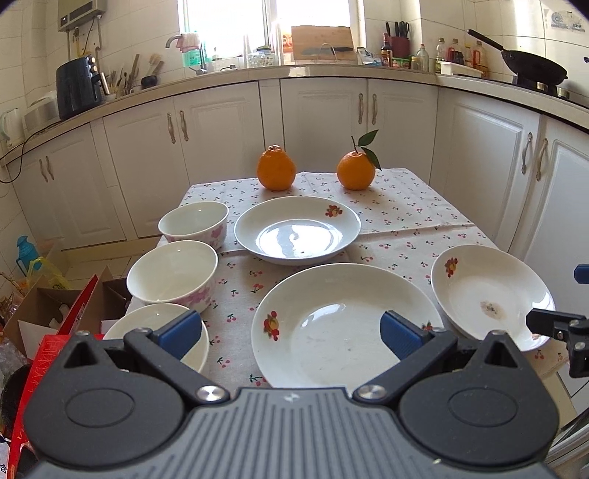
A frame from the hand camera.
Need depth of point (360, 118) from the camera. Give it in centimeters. Around 110.3 centimeters.
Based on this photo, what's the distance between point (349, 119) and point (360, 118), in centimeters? About 5.4 centimeters apart.
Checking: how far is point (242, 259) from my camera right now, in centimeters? Maybe 38.6 centimeters.
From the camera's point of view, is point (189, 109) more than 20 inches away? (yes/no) yes
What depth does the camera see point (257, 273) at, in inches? I'd say 14.2 inches.
